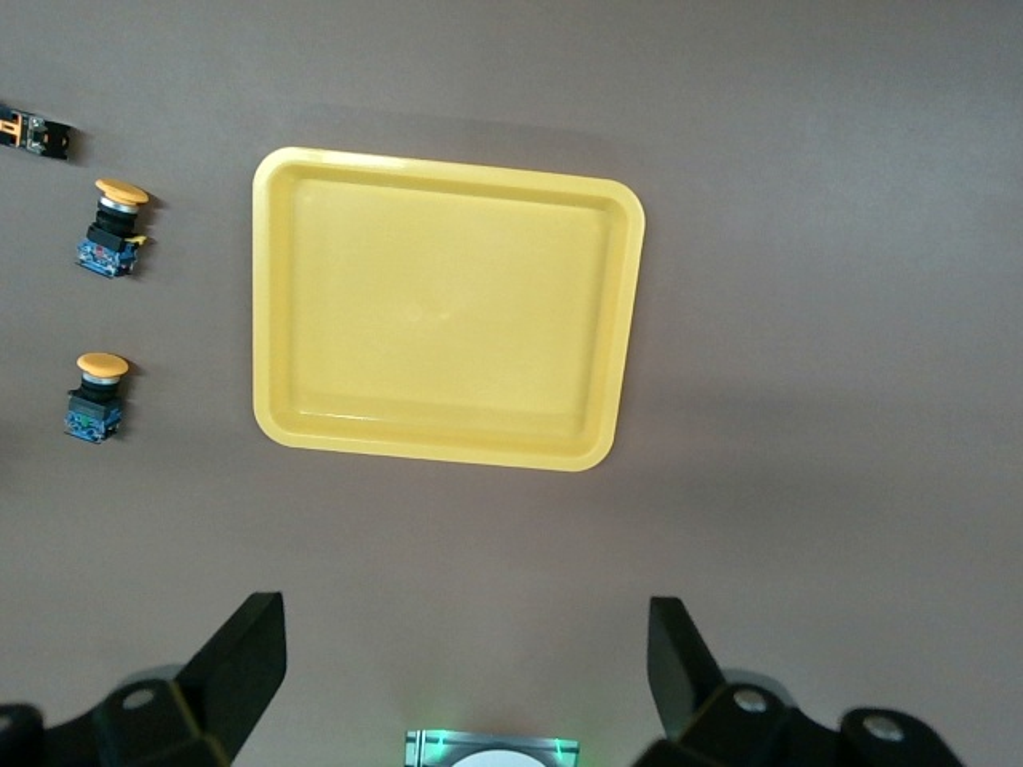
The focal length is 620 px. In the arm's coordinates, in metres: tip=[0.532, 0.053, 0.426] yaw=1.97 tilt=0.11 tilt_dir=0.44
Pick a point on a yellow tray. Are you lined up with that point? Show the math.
Yellow tray: pixel (438, 310)
Spot straight below the gripper: (497, 348)
Gap right in the image ≈ -0.054 m
Gap up in the image ≈ 0.037 m
Image right, in the arm's axes = (cos(yaw), sin(yaw)) = (cos(1.97), sin(1.97)) = (-0.389, 0.921)
Image up, in the arm's axes = (-sin(yaw), cos(yaw)) = (-0.921, -0.389)
Move = gap right × image right + gap up × image up = -0.054 × (-0.389, 0.921) + 0.037 × (-0.921, -0.389) = (-0.013, -0.064) m
Goal = tip + move = (0.532, 0.053) + (-0.013, -0.064) = (0.519, -0.011) m
Distance to move = √((-0.013)² + (-0.064)²) = 0.065 m
Lined up (within 0.02 m)? 0.065 ≥ 0.02, so no
